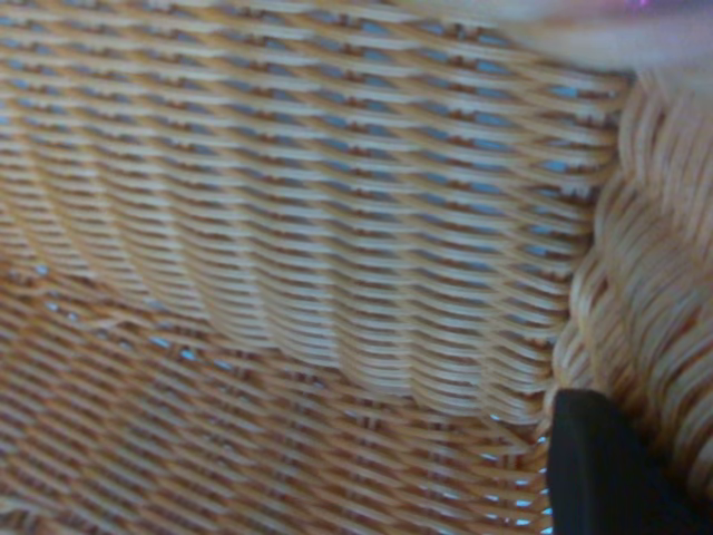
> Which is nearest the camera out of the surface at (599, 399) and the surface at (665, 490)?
The surface at (665, 490).
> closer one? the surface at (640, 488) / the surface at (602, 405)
The surface at (640, 488).
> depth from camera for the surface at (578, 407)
11.6 centimetres.
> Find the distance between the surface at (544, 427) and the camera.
18.2 centimetres.
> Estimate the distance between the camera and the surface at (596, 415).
11.2 centimetres.
